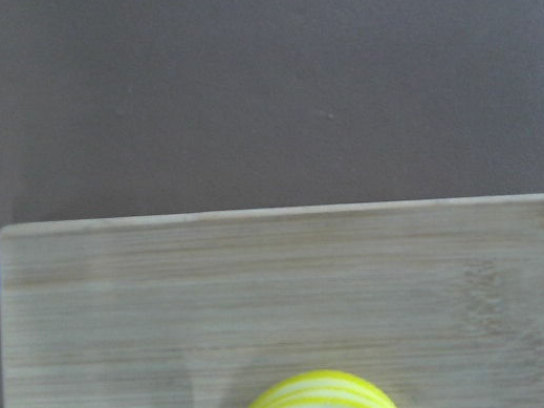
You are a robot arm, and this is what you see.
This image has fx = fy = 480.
Q1. Looking at this photo, what's the depth of the point at [440, 91]?
A1. 17.3 cm.

Q2. i need the depth for the point at [422, 394]
A2. 15.8 cm.

Q3. Can you tell how far the point at [185, 398] is from the camera?
A3. 16.4 cm.

Q4. So how far away from us is the point at [274, 240] in this picture?
A4. 16.0 cm.

Q5. Which is farther out, the point at [521, 254] or the point at [108, 19]?
A5. The point at [108, 19].

Q6. What distance separates the point at [501, 407] from the camera?
A6. 15.6 cm.

